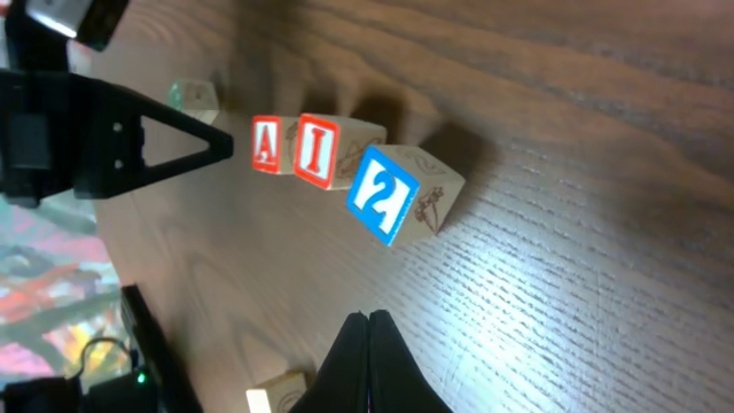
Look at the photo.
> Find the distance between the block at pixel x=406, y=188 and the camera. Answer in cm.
Around 13.2 cm.
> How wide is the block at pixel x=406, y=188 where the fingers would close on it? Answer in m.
Around 0.040 m, I'd say.
